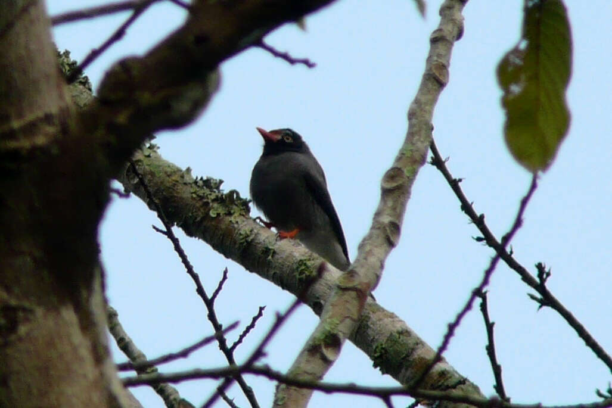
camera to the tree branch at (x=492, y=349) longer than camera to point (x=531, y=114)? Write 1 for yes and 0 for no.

1

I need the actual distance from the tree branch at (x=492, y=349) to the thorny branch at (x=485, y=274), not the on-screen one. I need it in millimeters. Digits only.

200

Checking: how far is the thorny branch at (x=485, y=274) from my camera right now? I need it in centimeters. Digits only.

130.5

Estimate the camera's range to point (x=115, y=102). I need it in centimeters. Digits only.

109.9

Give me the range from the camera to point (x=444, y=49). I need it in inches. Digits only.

57.3

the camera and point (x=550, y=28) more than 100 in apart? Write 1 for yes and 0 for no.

0

